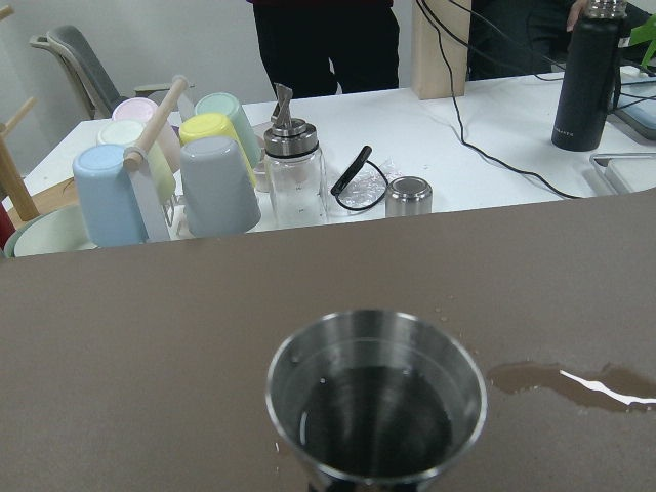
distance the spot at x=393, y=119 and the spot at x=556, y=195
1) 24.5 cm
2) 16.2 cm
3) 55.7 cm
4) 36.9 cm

4

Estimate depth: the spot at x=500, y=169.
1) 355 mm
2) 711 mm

2

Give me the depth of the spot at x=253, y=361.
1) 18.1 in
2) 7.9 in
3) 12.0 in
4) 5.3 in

3

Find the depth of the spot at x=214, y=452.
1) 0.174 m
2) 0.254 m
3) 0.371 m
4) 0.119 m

2

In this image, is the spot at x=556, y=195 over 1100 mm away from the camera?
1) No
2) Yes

1

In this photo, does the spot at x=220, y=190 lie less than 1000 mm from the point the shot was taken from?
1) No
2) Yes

2

